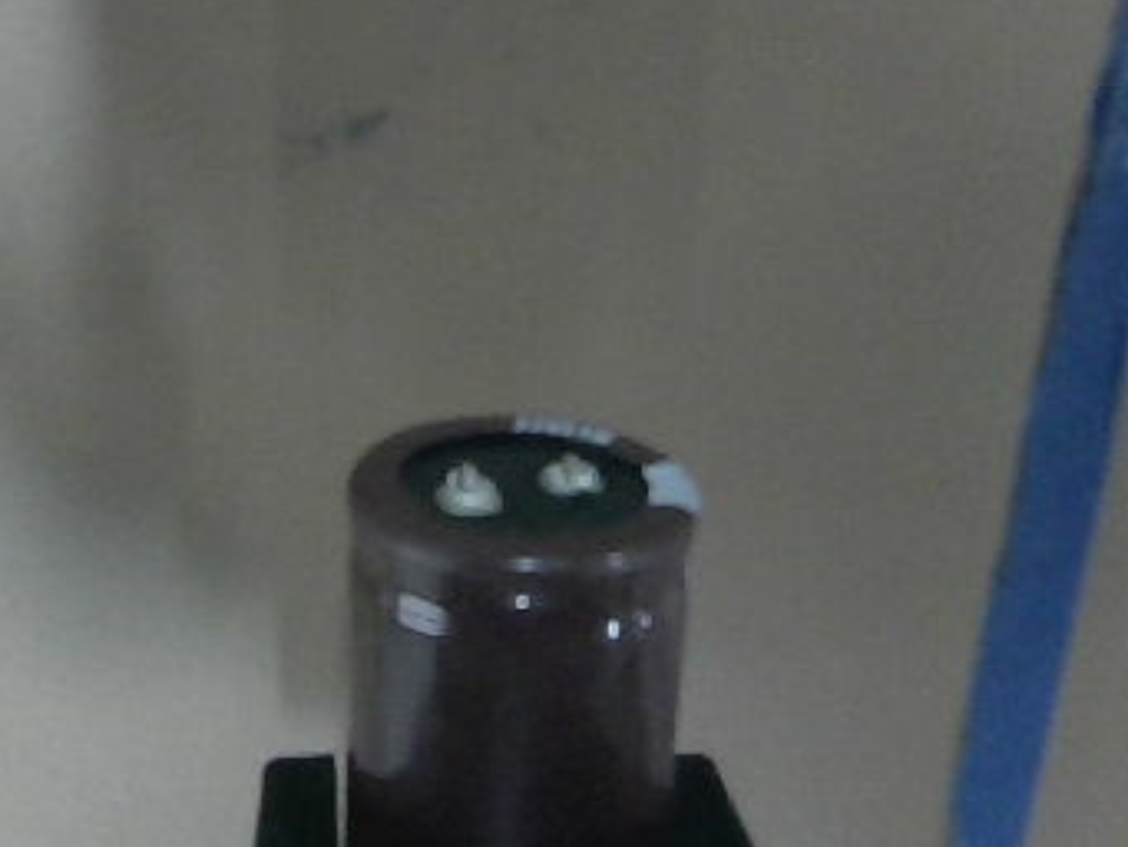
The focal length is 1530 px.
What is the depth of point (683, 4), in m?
0.161
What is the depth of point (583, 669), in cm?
13.1
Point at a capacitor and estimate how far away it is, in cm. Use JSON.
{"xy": [514, 544], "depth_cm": 13.0}
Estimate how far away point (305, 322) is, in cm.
17.0
